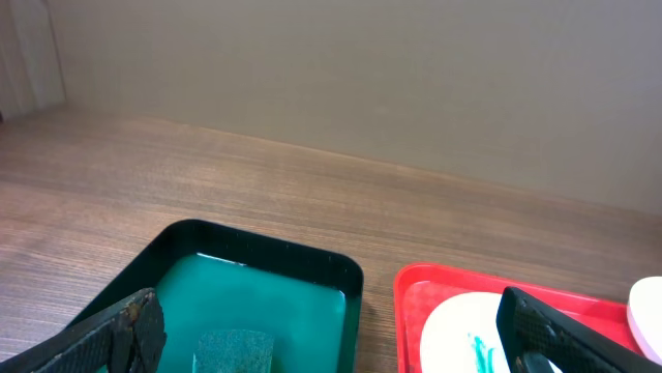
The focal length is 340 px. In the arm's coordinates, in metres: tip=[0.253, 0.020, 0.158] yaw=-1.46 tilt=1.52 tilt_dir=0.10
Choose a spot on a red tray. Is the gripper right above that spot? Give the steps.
Red tray: pixel (428, 283)
Going straight down, the gripper lands: below the image
Error right in the image ≈ 0.133 m
Error up in the image ≈ 0.194 m
Image right, in the arm's axes = (cos(yaw), sin(yaw)) = (cos(-1.46), sin(-1.46)) = (0.111, -0.994)
Image up, in the arm's axes = (-sin(yaw), cos(yaw)) = (0.994, 0.111)
Move = error right * image right + error up * image up = 0.133 * (0.111, -0.994) + 0.194 * (0.994, 0.111) = (0.208, -0.111) m
New position = tip + move = (0.253, 0.020) + (0.208, -0.111) = (0.461, -0.091) m
Distance to move = sqrt(0.208^2 + (-0.111)^2) = 0.236 m
Lined up (within 0.02 m)? 0.236 >= 0.02, so no
